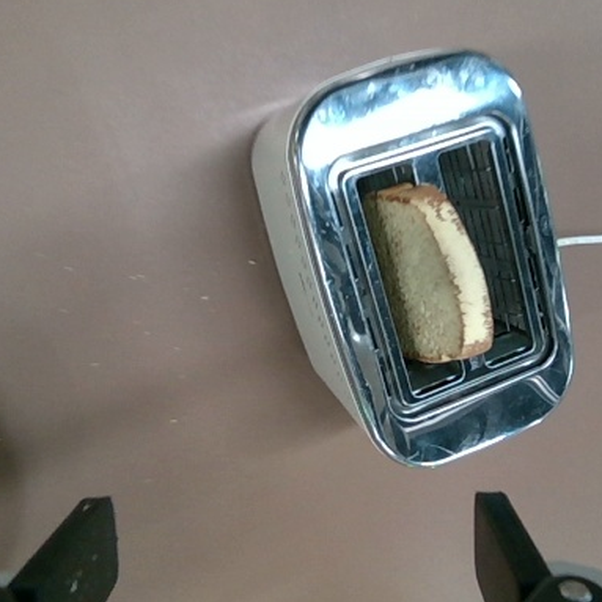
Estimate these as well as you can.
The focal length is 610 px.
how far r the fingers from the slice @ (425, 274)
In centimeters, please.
About 19.3 cm.
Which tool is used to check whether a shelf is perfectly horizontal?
A spirit level
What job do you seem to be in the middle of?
Putting bread in a toaster, or taking it out
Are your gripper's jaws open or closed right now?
My gripper's jaws are open, with a wide gap between them.
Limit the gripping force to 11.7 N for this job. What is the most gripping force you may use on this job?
11.7 N
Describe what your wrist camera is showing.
A shiny silver and white toaster with a piece of bread in one slot sits on a brownish surface scattered with crumbs, with two dark gripper jaws at the bottom edge.
